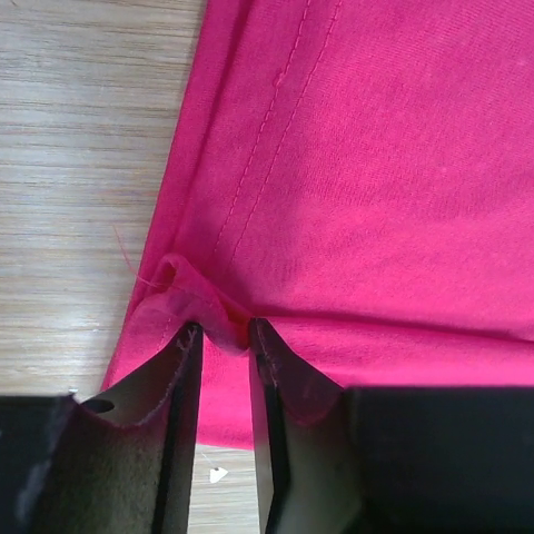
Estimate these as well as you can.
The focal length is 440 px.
Input: Right or left: which way to slide the gripper toward the cloth at (376, 191)?
1: right 2: left
Output: 1
Input: how far do the fingers have to go forward to get to the cloth at (376, 191)
1: 1.9 centimeters 2: 6.4 centimeters 3: 3.5 centimeters 4: 11.9 centimeters
Output: 1
